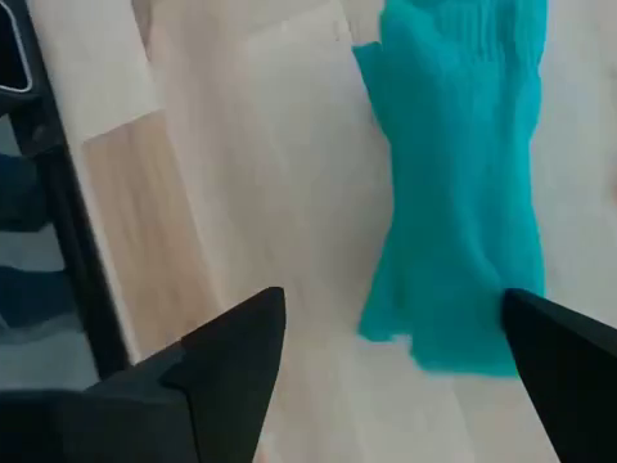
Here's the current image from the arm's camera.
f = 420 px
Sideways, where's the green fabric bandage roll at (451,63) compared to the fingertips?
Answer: 12 mm right, roughly.
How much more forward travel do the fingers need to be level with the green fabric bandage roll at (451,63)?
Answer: 12 mm ahead.
